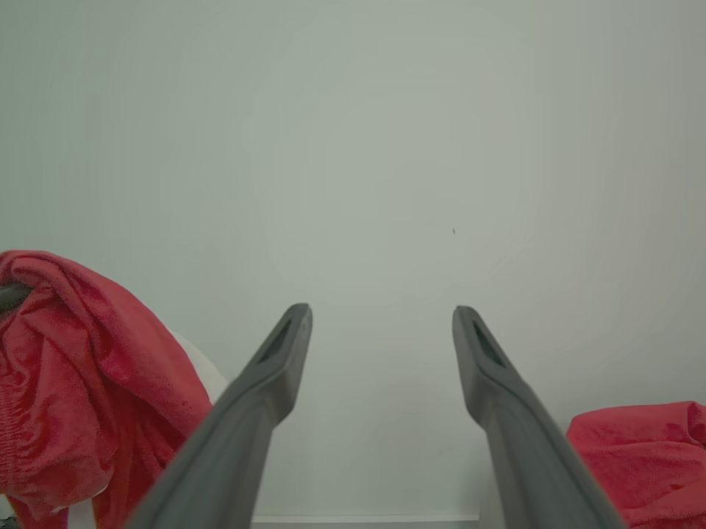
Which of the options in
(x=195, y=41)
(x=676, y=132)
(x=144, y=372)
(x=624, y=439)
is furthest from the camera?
(x=195, y=41)

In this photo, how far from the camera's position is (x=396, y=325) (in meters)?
0.591

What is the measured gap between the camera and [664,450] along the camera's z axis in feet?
0.778

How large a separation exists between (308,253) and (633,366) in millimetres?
564

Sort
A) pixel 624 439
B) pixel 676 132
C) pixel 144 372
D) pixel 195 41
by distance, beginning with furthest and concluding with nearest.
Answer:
pixel 195 41, pixel 676 132, pixel 624 439, pixel 144 372

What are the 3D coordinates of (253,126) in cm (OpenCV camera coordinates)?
(-15.5, -21.4, 59.1)

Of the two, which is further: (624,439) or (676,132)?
(676,132)

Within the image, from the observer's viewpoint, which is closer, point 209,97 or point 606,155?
point 606,155

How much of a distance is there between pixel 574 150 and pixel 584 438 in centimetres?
40.7

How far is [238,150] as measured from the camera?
1.972 feet

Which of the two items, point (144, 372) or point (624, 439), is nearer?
point (144, 372)

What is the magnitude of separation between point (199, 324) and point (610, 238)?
27.31 inches

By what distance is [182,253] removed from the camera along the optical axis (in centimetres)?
64.3

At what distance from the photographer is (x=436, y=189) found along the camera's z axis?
55.1 cm

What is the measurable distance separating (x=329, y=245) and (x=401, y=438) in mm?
368

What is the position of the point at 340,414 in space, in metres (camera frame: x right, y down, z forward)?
(-0.024, 0.272, 0.631)

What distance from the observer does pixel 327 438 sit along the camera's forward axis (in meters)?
0.643

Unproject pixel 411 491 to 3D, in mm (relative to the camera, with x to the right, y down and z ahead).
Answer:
(107, 426, 628)

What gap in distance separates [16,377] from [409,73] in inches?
21.56

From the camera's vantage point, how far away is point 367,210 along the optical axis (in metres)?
0.576

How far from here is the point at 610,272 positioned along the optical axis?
20.29 inches

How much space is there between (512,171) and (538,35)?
18.7 centimetres

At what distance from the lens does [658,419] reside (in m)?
0.252
